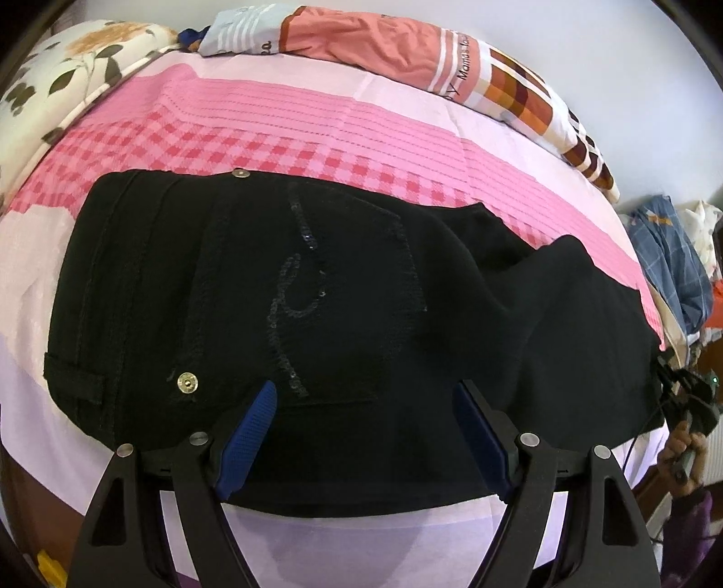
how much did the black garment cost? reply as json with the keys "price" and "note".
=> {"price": null, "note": "can't tell the price from the photo"}
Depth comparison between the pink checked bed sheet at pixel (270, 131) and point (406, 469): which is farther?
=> pink checked bed sheet at pixel (270, 131)
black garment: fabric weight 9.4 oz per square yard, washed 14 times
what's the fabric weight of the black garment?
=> 9.4 oz per square yard
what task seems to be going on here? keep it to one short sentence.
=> someone seems to be using hand-held grippers to spread out or fold a black garment on a bed.
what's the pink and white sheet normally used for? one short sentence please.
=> it's normally used to cover a mattress so someone can sleep on it.
